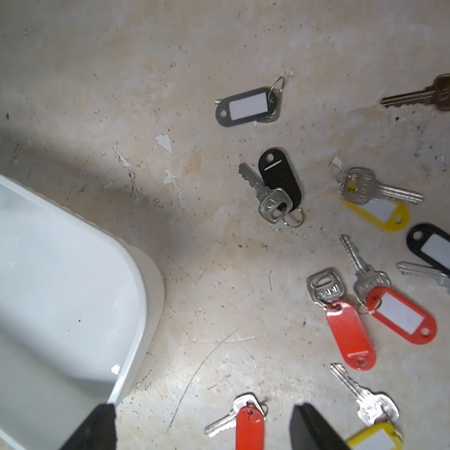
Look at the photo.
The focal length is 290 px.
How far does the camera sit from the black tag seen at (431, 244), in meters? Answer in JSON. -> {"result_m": 0.201}
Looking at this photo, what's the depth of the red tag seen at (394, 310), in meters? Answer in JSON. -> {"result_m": 0.206}
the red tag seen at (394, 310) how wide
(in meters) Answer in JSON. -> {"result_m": 0.023}
